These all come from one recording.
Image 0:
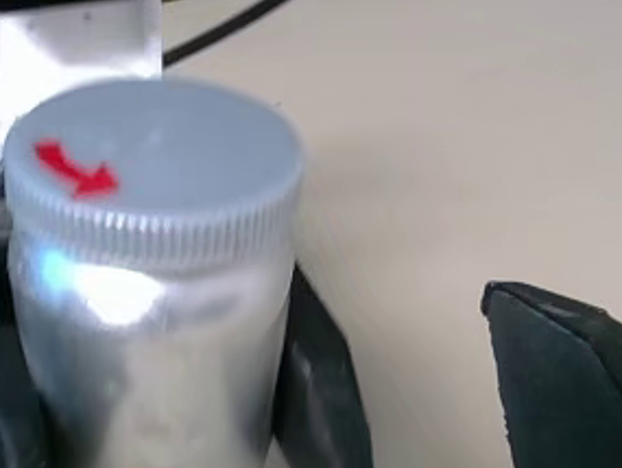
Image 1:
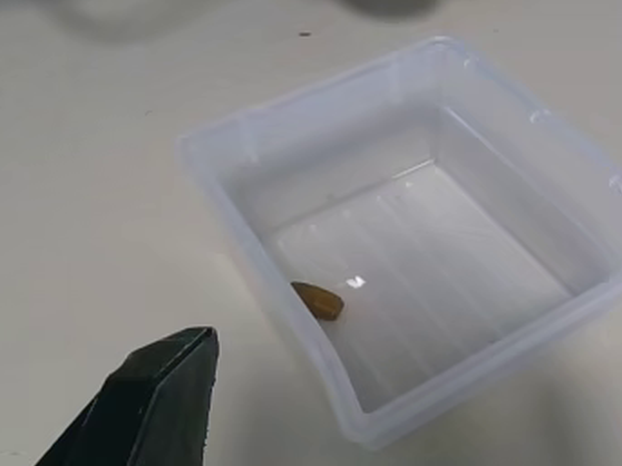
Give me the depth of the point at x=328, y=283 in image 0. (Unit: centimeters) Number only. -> 41.1
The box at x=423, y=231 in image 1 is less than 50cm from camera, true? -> Yes.
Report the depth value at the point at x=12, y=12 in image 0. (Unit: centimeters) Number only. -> 17.3
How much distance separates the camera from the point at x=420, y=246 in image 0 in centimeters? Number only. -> 42.6
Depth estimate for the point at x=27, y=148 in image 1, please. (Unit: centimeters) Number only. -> 27.5
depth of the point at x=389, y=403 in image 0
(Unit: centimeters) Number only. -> 34.7
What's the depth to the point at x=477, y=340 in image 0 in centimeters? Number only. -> 37.4
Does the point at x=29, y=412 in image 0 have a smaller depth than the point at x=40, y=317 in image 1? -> Yes.
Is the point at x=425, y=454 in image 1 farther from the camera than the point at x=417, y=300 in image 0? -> No.
